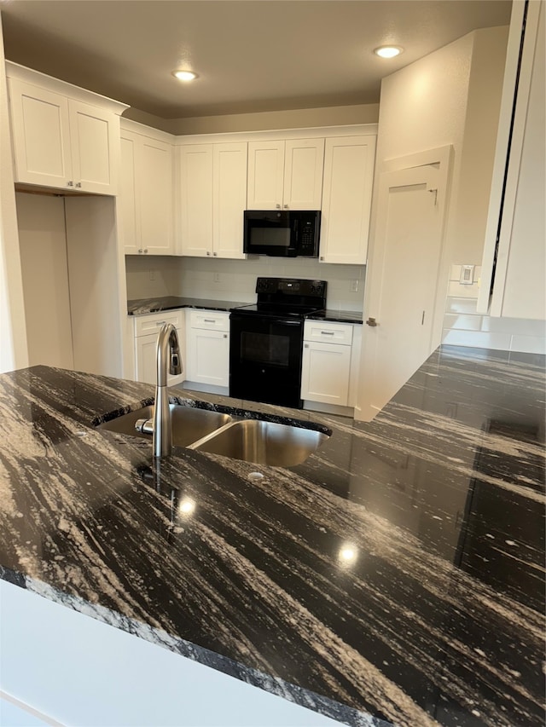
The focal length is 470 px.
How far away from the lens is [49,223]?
11.7ft

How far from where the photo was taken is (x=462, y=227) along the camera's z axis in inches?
108

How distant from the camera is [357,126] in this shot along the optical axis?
3.70 meters

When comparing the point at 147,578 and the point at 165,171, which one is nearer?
the point at 147,578

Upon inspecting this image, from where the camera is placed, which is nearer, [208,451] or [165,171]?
[208,451]

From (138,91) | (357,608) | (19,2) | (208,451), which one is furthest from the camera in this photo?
(138,91)

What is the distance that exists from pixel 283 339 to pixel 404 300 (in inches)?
44.6

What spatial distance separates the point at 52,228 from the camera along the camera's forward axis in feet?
11.8

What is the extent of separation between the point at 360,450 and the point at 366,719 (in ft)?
2.41

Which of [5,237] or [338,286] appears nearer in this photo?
[5,237]

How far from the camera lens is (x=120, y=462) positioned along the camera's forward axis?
3.77 ft

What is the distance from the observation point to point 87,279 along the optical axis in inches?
146

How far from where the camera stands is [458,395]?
173cm

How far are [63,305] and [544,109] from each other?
3.49 meters

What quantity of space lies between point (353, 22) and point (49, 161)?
1.96m

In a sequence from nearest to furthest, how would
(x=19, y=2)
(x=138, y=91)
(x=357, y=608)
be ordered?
(x=357, y=608) < (x=19, y=2) < (x=138, y=91)

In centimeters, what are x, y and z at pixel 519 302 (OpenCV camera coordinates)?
(72, -18, 138)

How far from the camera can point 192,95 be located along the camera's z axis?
3.95 m

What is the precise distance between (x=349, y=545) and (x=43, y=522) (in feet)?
1.87

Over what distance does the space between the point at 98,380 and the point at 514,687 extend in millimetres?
1652

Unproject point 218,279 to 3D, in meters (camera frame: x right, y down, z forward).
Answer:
(-0.56, -0.87, 4.85)

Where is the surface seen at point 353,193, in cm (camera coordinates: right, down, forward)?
(65, -138, 382)

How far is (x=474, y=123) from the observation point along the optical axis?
263cm
